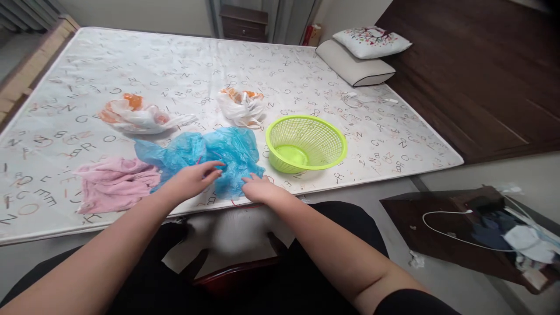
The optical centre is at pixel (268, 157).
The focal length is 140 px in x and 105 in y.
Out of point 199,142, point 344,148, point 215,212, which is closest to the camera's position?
point 344,148

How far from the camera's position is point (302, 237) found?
0.262 m

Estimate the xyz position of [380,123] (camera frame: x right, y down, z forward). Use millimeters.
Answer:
(693, -282, 840)

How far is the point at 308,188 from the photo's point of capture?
1.824 feet

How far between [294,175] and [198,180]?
0.386 metres

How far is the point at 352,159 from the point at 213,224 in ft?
2.930

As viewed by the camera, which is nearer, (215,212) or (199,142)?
(199,142)

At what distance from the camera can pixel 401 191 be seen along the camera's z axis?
1.176m

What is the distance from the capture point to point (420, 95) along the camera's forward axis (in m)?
0.910

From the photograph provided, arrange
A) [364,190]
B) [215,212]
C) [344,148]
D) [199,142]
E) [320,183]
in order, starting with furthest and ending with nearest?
1. [364,190]
2. [215,212]
3. [320,183]
4. [199,142]
5. [344,148]

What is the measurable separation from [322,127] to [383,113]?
2.457 ft

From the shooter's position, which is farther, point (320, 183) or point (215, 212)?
point (215, 212)

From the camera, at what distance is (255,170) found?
51.4 centimetres

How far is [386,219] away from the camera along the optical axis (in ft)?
3.120

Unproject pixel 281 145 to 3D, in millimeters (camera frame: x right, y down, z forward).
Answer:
(57, -75, 614)

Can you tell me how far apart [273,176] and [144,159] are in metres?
0.436

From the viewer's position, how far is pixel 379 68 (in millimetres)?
916

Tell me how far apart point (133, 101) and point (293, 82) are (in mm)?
852

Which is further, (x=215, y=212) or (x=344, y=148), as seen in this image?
(x=215, y=212)

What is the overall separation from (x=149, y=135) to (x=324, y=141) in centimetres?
70.9

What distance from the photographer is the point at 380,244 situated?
1.074 ft

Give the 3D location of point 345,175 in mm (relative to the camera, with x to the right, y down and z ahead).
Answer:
(348, 105, 614)

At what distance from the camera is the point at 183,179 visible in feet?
0.893
